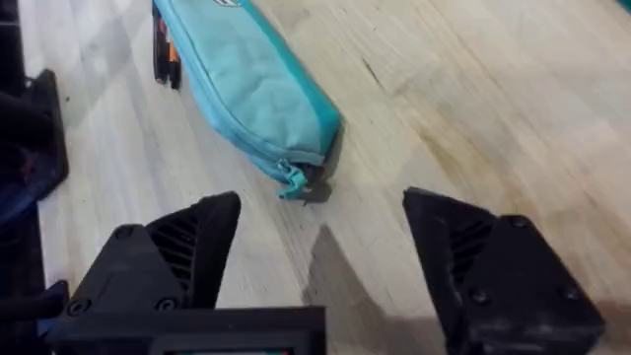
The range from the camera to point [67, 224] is 0.437 m.
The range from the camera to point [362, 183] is 0.274 m.
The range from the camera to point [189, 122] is 0.380 m.
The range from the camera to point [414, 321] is 0.234 m.
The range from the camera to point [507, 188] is 0.228 m.
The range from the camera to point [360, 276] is 0.257 m.
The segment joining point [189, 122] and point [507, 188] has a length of 0.304 m.
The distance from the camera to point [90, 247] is 0.407 m.
